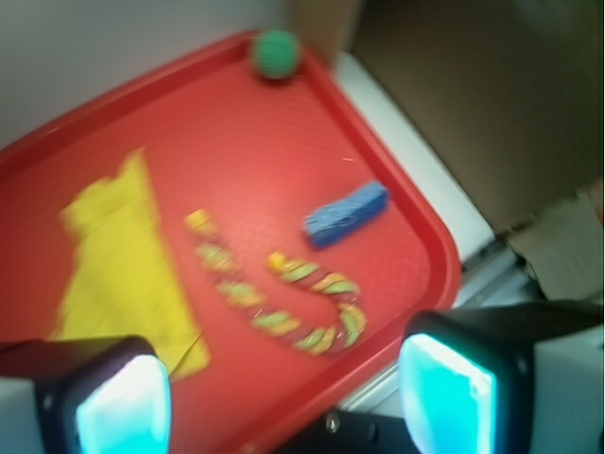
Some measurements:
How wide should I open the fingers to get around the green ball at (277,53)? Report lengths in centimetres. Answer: It's about 4.6 cm across.
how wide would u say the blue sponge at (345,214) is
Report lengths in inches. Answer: Best guess: 1.1 in.
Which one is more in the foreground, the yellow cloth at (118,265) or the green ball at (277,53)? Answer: The yellow cloth sits closer.
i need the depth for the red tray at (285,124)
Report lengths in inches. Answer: Close to 11.3 in.
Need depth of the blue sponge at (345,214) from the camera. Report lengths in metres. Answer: It's about 0.244 m away.
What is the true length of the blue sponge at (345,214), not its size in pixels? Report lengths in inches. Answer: I'd guess 2.9 in.
